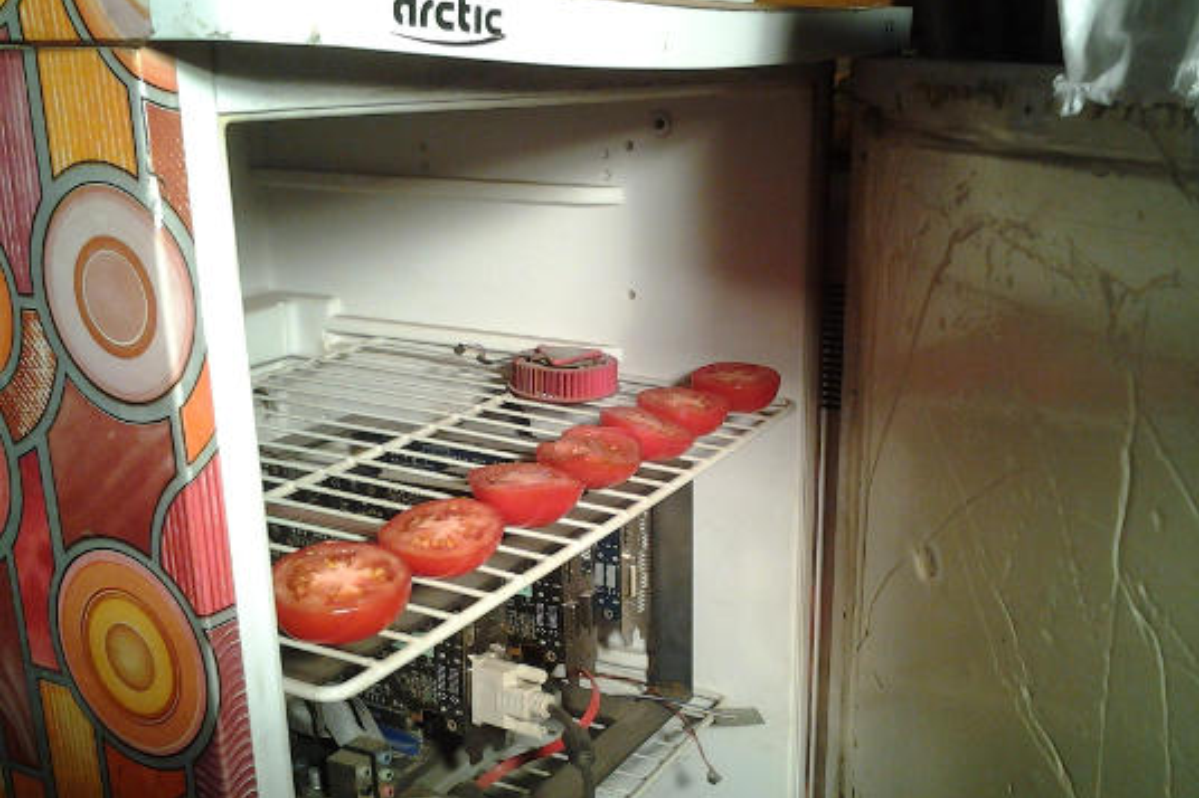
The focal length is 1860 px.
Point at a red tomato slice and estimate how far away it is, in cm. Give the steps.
Location: (338, 591)
Edge pixels: (276, 597), (408, 584)
Apparent size = sqrt((408 - 276)**2 + (597 - 584)**2) = 133 px
Physical size ~ 5.7 cm
Distance from the camera = focal length * physical size / apparent size = 1860 * 5.7 / 133 = 79.7 cm
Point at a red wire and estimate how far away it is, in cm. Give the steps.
Location: (549, 745)
Edge pixels: (482, 790), (600, 694)
Apparent size = sqrt((600 - 482)**2 + (790 - 694)**2) = 152 px
Physical size ~ 9.4 cm
Distance from the camera = focal length * physical size / apparent size = 1860 * 9.4 / 152 = 115.0 cm
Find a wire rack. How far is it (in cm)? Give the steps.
Location: (419, 454)
Edge pixels: (267, 504), (790, 410)
Apparent size = sqrt((790 - 267)**2 + (504 - 410)**2) = 531 px
Physical size ~ 30.4 cm
Distance from the camera = focal length * physical size / apparent size = 1860 * 30.4 / 531 = 106.5 cm
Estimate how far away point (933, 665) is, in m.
0.916
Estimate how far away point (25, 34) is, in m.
0.693
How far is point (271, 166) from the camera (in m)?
1.236
